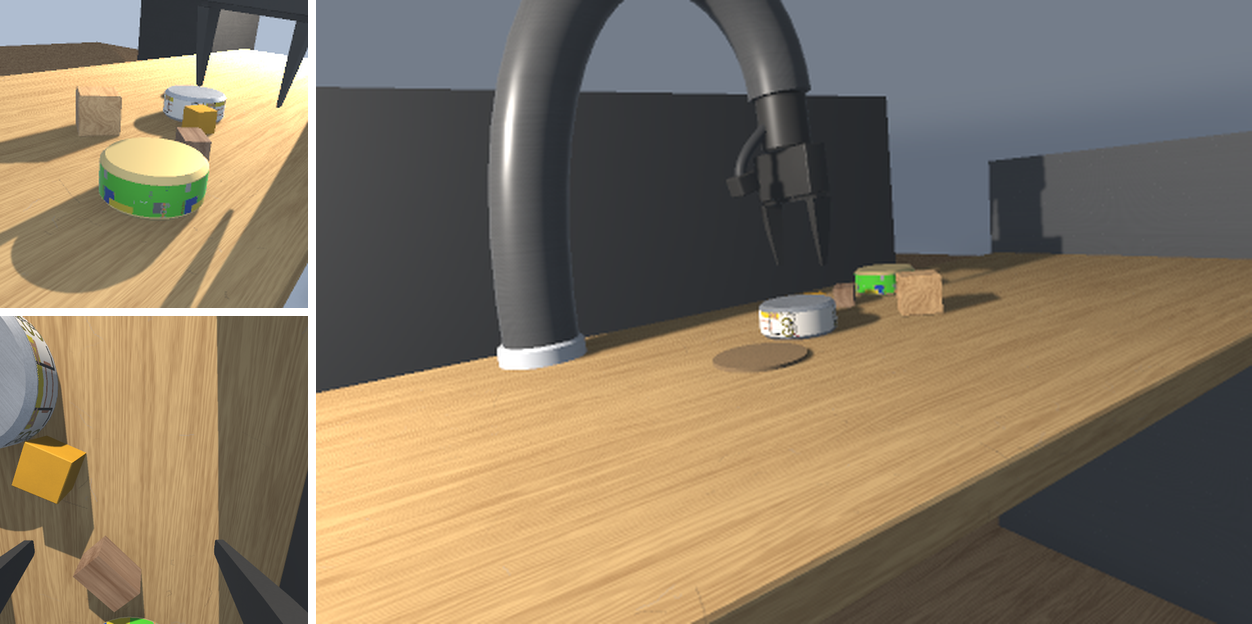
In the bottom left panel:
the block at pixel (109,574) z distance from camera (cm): 15.3
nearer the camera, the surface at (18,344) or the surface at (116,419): surface at (18,344)
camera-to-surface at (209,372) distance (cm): 14.3
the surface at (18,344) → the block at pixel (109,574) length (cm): 14.5
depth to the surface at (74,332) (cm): 13.5
